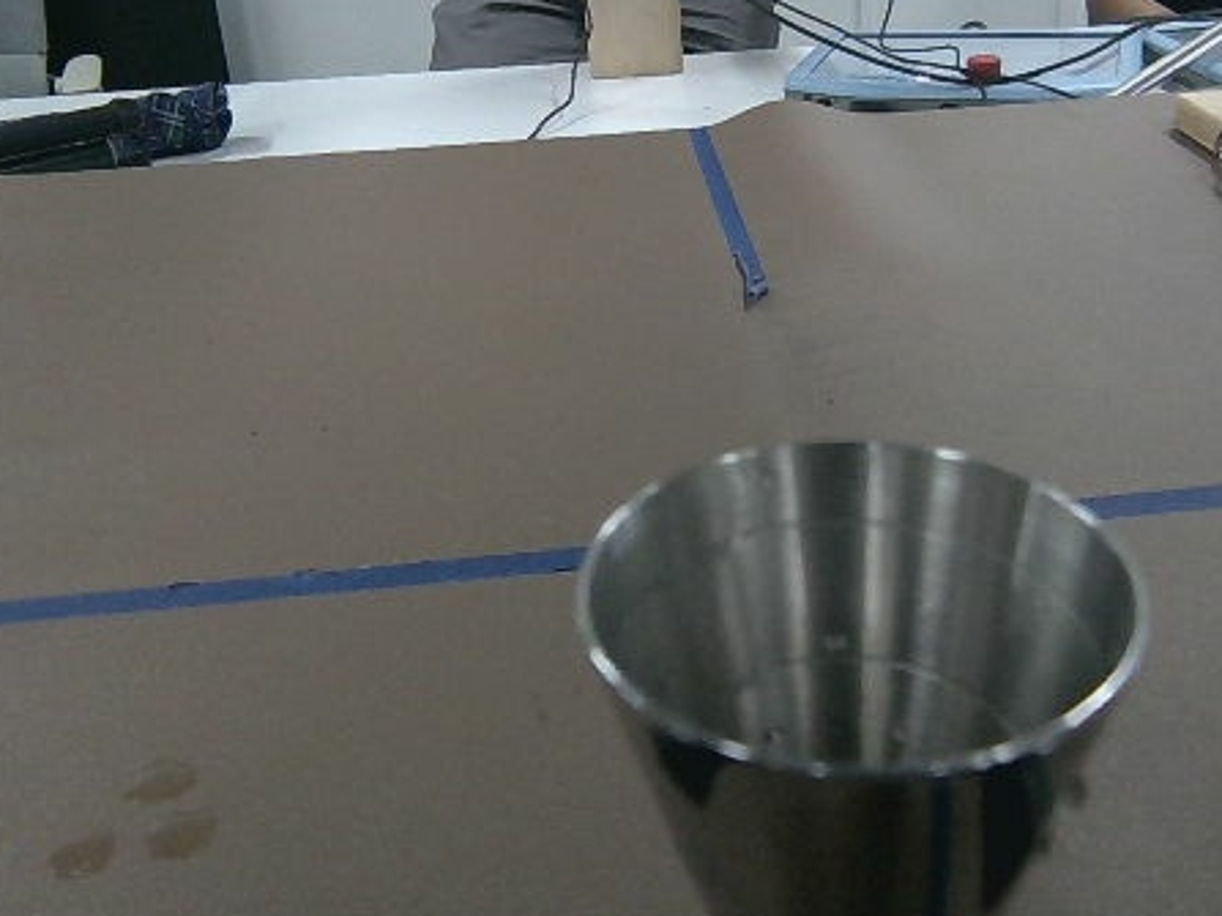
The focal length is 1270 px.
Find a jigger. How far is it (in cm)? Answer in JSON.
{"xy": [862, 649], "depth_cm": 13.5}
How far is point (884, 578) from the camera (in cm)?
13.4
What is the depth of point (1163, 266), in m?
0.48
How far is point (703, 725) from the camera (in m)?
0.13
